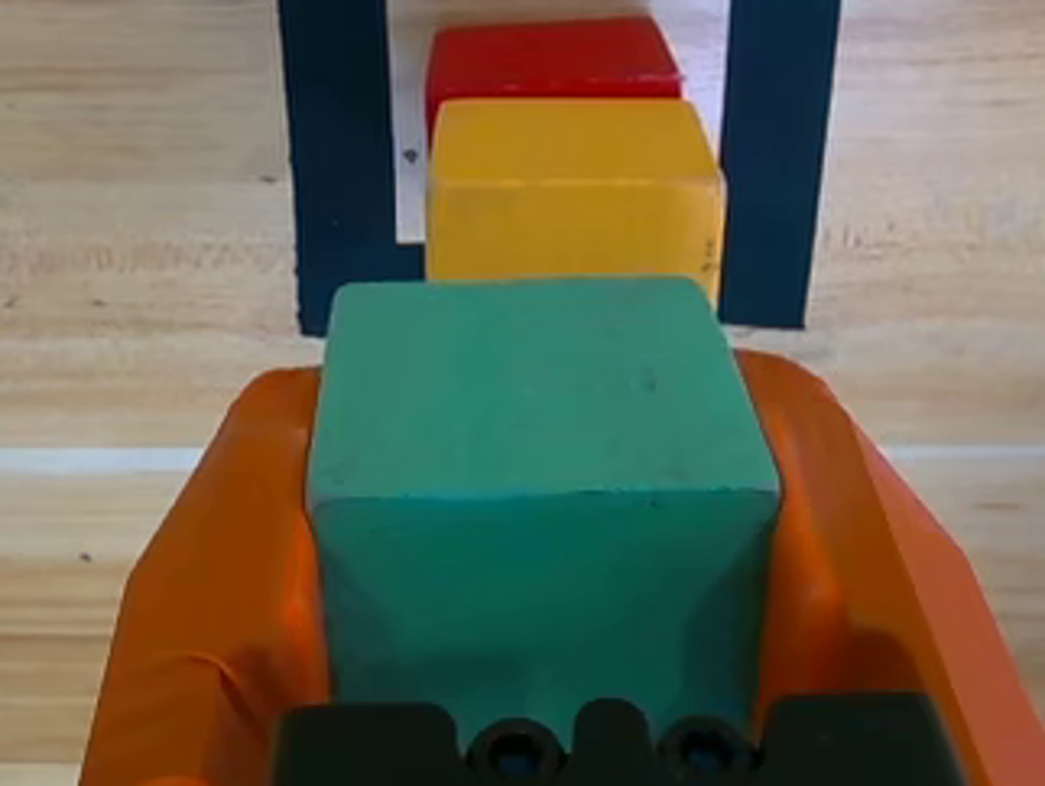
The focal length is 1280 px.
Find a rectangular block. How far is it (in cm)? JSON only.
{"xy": [546, 479], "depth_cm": 11.4}
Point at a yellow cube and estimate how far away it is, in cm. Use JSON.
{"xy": [546, 186], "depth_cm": 16.3}
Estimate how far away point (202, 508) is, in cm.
11.4
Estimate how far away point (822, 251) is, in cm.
25.0
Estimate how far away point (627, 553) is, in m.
0.116
